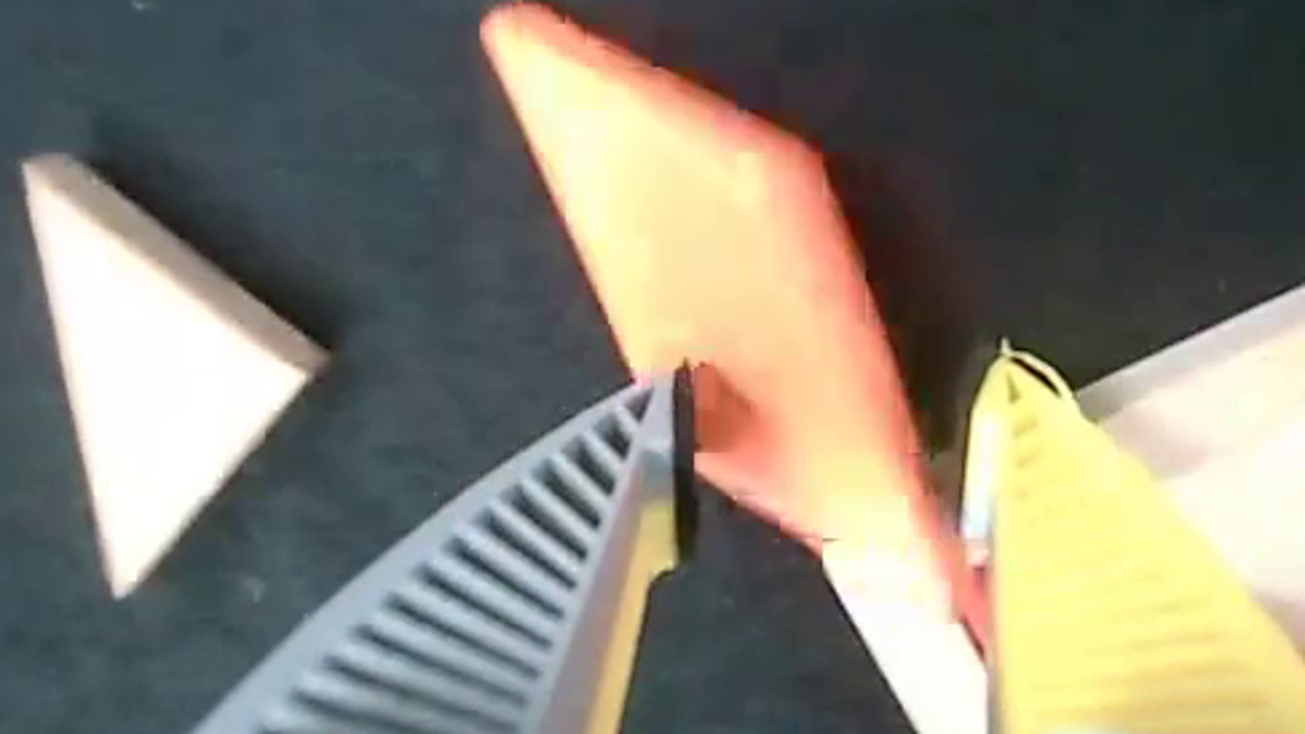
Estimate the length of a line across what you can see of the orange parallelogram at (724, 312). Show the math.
True size ≈ 2.6 cm
Endpoints: (625, 358), (857, 252)
Size in the image = √((857 - 625)² + (358 - 252)²) = 255 px
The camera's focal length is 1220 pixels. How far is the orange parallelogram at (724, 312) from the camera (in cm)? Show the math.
Depth = focal length × true size / size in the image = 1220 × 2.6 / 255 = 12.4 cm
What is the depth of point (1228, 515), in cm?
12.8
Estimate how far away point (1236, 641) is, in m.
0.089
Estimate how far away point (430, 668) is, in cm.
8.8
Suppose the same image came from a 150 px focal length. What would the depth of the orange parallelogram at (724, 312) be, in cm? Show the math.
Depth = focal length × true size / size in the image = 150 × 2.6 / 255 = 1.5 cm
